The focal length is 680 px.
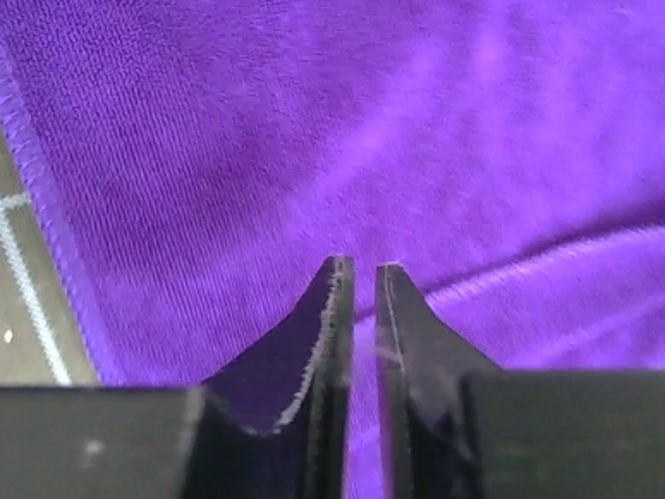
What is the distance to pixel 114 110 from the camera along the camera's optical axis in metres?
0.171

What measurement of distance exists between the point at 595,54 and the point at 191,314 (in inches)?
6.07

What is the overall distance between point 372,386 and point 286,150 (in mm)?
84

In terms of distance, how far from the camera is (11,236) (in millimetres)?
174

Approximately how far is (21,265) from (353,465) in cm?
12.4

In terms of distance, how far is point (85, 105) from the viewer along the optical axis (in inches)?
6.62

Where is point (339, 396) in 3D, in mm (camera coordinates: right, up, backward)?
(1, -19, -89)

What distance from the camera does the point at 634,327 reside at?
263 mm

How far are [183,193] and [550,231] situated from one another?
0.126 meters

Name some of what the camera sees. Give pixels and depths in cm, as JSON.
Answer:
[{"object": "purple towel", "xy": [428, 38], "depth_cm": 19.4}]

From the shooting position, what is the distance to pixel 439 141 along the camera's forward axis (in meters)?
0.207

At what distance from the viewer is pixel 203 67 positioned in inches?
6.87

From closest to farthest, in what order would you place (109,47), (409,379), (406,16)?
(409,379) < (109,47) < (406,16)

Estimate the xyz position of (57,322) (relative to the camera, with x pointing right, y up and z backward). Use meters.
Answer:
(-0.073, -0.019, -0.186)

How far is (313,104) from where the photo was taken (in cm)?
18.8

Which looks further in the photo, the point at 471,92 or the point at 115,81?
the point at 471,92

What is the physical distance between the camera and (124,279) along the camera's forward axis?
0.599ft

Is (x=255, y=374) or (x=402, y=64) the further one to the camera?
(x=402, y=64)
